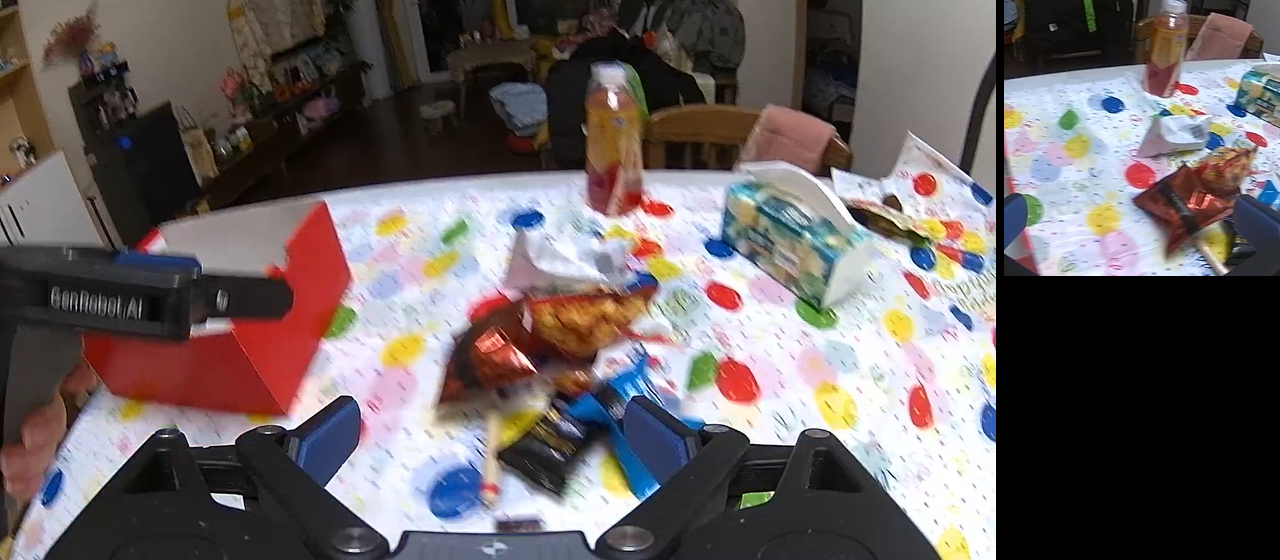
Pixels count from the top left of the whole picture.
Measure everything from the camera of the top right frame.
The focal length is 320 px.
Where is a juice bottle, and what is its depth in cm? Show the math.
Location: (1166, 48)
Endpoints: (1150, 45), (1185, 50)
Apparent span = √((1185 - 1150)² + (50 - 45)²) = 35 px
Real span ≈ 6.5 cm
Depth = focal length · real span / apparent span = 320 · 6.5 / 35 = 59.4 cm
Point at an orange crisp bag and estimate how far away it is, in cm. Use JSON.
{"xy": [1228, 167], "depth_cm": 35.0}
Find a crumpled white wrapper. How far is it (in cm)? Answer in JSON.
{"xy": [1177, 133], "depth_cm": 47.8}
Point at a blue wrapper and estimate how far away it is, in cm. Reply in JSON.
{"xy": [1278, 199], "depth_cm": 35.1}
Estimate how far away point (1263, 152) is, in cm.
49.3
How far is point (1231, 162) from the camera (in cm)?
35.7
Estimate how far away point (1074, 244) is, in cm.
33.4
